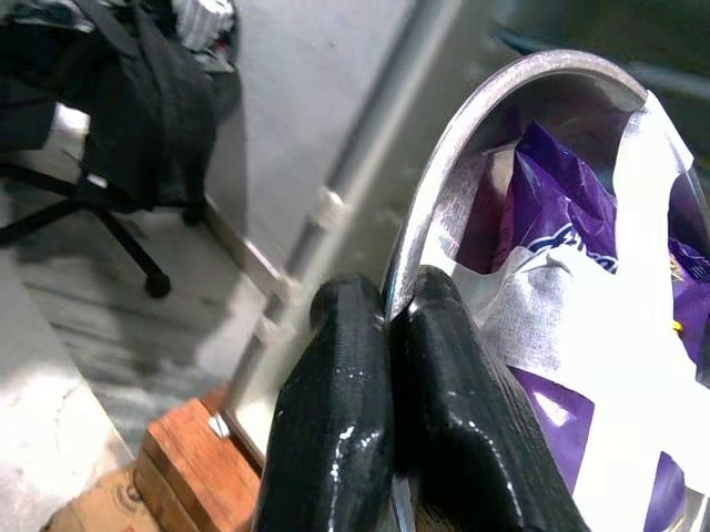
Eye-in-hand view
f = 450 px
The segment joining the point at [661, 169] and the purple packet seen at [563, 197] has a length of 5.9 centimeters.
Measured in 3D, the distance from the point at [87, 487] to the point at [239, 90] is 88.2 centimeters.
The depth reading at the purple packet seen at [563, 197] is 12.2 centimeters.
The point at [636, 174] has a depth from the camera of 14.9 centimeters.
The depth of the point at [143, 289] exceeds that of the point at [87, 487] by 31.5 centimeters.
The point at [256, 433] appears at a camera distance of 67.8 centimeters.
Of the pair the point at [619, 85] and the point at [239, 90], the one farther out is the point at [239, 90].
